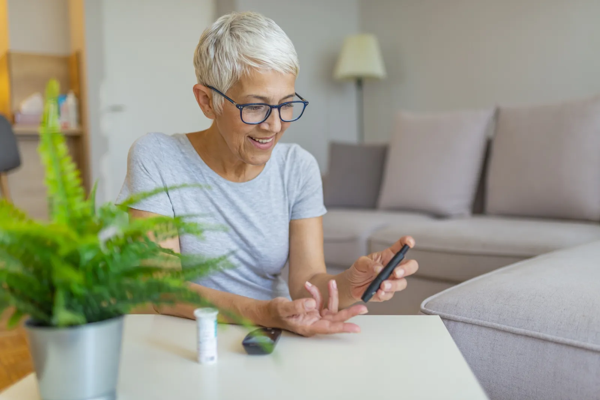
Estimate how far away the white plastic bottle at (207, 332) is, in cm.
69.8
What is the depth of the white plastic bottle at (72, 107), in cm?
390.0
